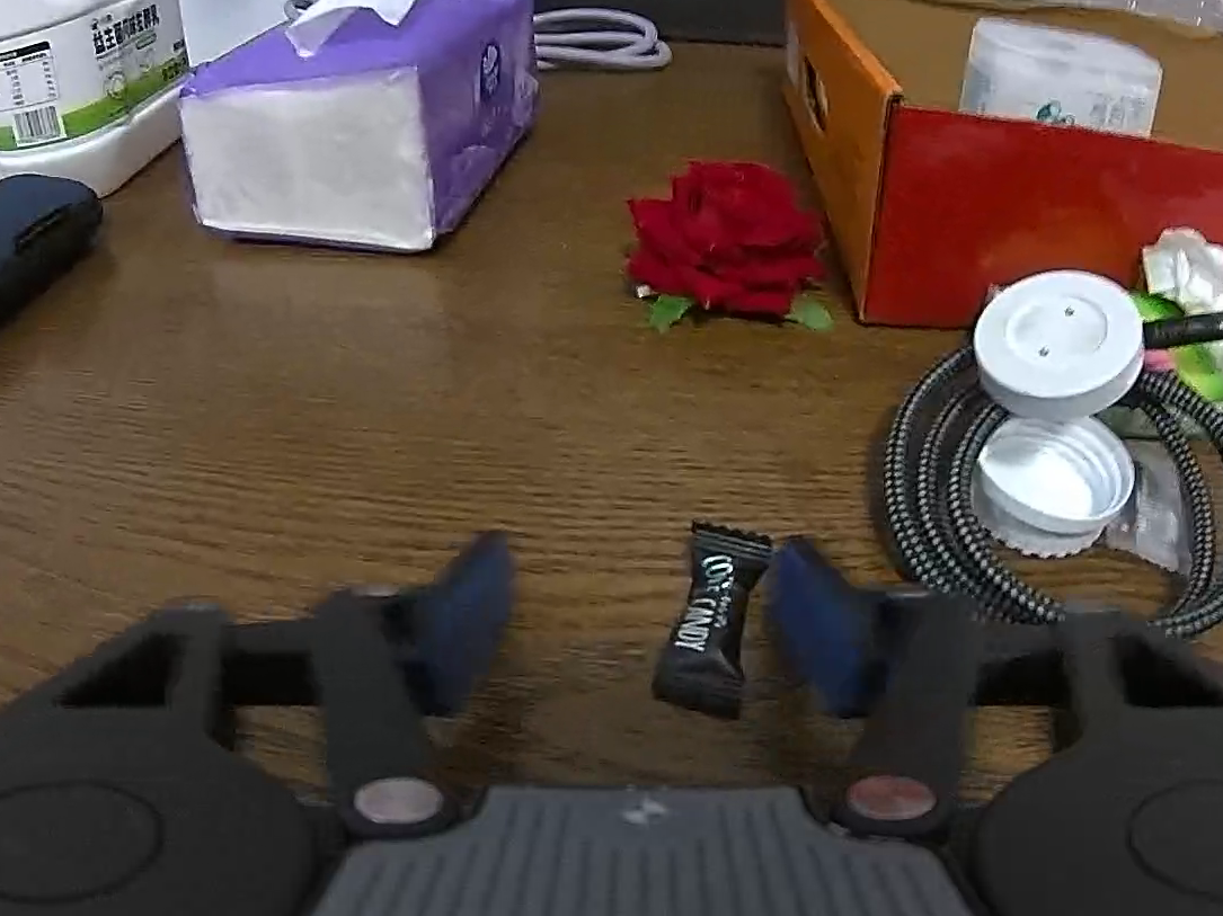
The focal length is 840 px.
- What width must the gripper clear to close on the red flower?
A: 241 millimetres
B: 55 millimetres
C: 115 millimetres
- B
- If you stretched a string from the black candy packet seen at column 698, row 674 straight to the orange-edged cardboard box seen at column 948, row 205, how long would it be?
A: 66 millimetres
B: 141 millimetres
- B
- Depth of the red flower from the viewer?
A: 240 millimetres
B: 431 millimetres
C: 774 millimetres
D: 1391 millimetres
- A
